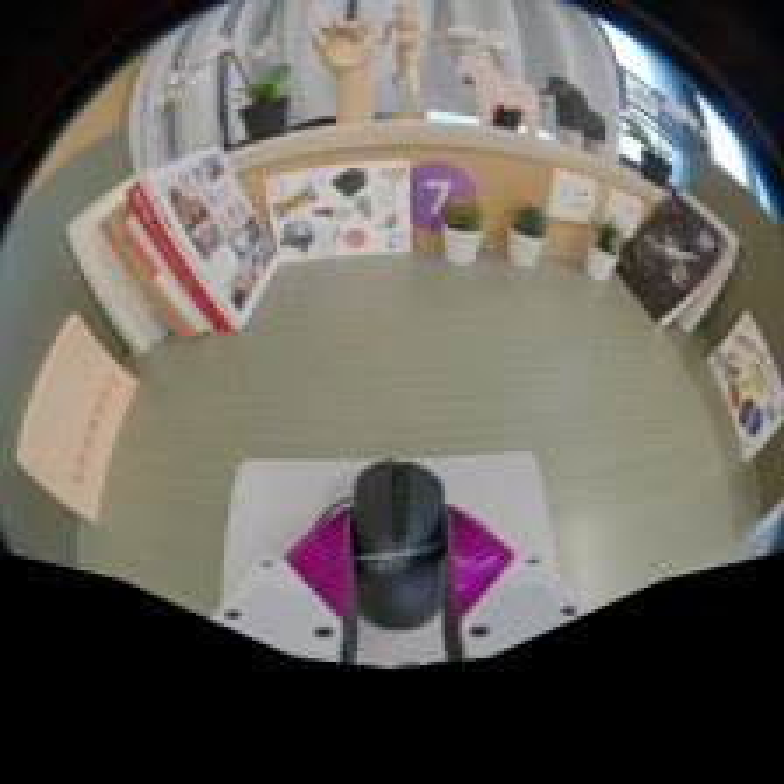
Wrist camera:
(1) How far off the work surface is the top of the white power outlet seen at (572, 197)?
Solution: ~6.0 inches.
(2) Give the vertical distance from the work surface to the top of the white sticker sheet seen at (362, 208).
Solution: ~5.2 inches.
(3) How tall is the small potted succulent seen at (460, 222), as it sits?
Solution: ~3.4 inches.
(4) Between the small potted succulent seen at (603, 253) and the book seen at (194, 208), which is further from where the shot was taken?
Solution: The small potted succulent.
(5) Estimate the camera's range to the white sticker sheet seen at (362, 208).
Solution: ~14.8 inches.
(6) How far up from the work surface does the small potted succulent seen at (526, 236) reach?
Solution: ~3.5 inches.
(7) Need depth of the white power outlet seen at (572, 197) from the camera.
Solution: ~13.4 inches.
